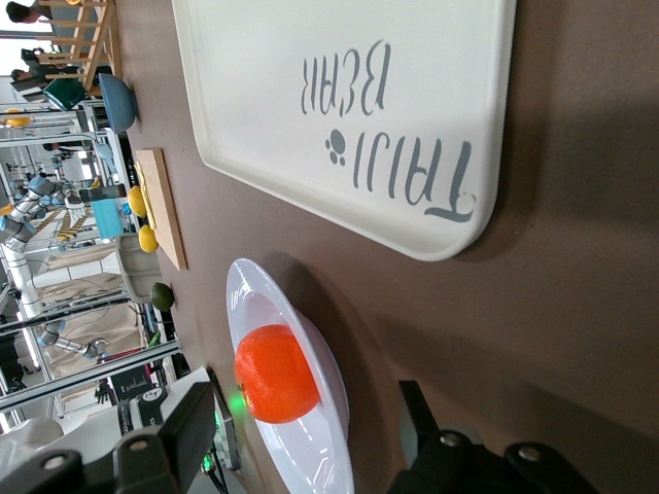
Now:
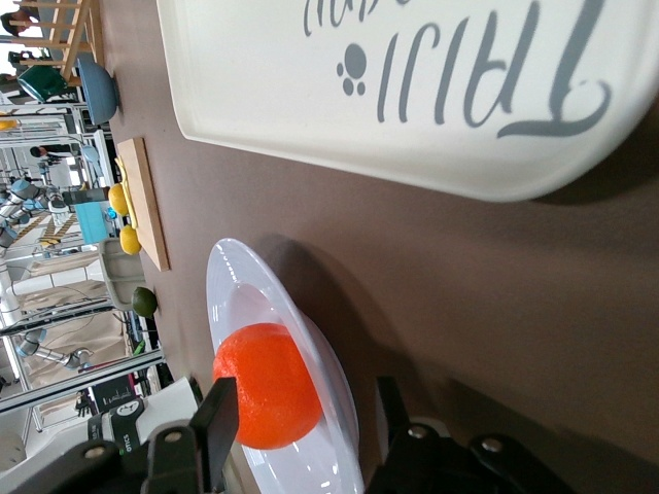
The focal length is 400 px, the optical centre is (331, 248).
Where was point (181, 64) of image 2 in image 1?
[201, 102]
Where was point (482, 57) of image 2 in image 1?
[413, 163]
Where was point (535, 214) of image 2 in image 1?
[448, 265]
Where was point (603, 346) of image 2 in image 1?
[486, 350]
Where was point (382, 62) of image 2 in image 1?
[355, 148]
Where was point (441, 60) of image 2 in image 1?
[390, 158]
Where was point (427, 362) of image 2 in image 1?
[392, 358]
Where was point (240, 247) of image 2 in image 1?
[253, 266]
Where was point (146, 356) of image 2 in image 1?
[163, 347]
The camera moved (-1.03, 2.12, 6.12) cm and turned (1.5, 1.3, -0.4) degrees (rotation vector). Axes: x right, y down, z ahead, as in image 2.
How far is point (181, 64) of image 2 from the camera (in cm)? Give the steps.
Match in image 1: (201, 102)
Lens distortion: small
Without the rotation = (201, 102) rotated by (-1.5, -1.3, 0.4) degrees = (193, 112)
Shift in y = 112 − 64 = 48 px
Pixels from centre = 112 − 248 = -136 px
Depth = (focal length × move down − pixels from centre × move ahead) ÷ shift = (400 × 2.12 − (-136) × 6.12) ÷ 48 = (848 − (-832.32)) ÷ 48 = 1680.32 ÷ 48 = 35.0 cm
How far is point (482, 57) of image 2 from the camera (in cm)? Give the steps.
Match in image 1: (413, 163)
Lens distortion: small
Without the rotation = (413, 163) rotated by (-1.5, -1.3, 0.4) degrees = (404, 175)
Shift in y = 175 − 57 = 118 px
Pixels from centre = 175 − 248 = -73 px
Depth = (focal length × move down − pixels from centre × move ahead) ÷ shift = (400 × 2.12 − (-73) × 6.12) ÷ 118 = (848 − (-446.76)) ÷ 118 = 1294.76 ÷ 118 = 11.0 cm
